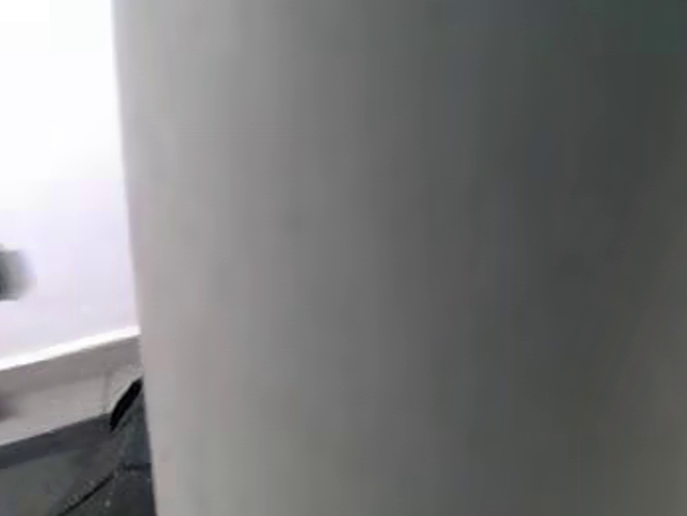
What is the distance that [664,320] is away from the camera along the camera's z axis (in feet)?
0.146

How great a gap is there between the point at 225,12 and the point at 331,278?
16mm

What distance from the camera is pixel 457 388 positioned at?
46 mm

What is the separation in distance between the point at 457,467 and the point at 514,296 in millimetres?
12

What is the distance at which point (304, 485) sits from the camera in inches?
2.04

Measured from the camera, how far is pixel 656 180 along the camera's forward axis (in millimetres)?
42

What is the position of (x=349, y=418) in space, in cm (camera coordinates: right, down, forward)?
(0.0, 1.0, 4.9)

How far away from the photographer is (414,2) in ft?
0.130

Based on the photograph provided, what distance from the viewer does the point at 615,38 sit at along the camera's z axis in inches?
1.56

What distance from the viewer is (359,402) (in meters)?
0.048

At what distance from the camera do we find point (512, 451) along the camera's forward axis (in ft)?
0.157

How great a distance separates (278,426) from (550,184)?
2.3 centimetres

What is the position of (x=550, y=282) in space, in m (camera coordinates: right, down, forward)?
(0.011, 0.001, 0.044)

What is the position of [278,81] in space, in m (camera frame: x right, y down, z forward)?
(-0.004, -0.009, 0.043)

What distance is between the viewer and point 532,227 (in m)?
0.043
